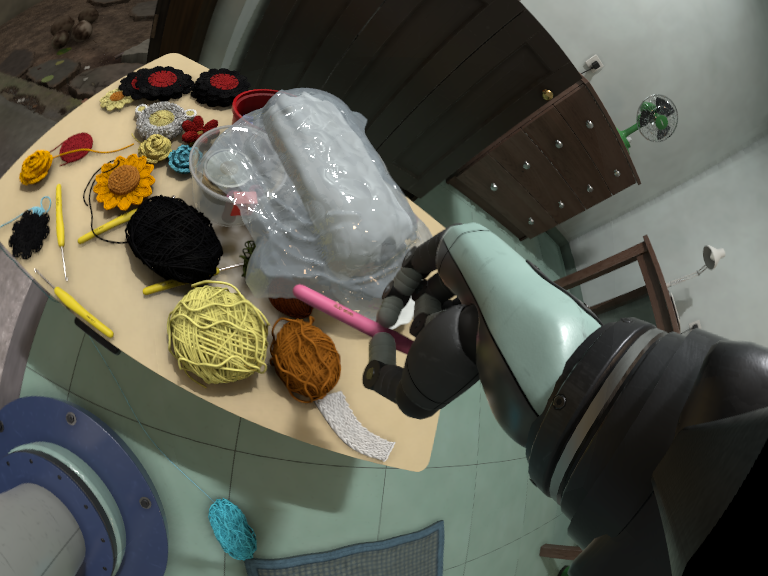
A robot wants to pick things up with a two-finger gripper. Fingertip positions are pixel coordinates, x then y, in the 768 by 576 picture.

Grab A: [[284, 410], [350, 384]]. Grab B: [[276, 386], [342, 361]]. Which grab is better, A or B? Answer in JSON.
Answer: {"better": "B", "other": "slips"}

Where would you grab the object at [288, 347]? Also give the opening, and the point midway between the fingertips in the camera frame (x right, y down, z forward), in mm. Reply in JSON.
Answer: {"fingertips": [[268, 348], [341, 378]], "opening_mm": 90, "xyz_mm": [-85, 83, 306]}

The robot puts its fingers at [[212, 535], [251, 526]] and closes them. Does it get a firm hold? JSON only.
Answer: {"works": true}

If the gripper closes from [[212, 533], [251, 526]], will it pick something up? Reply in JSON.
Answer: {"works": true}

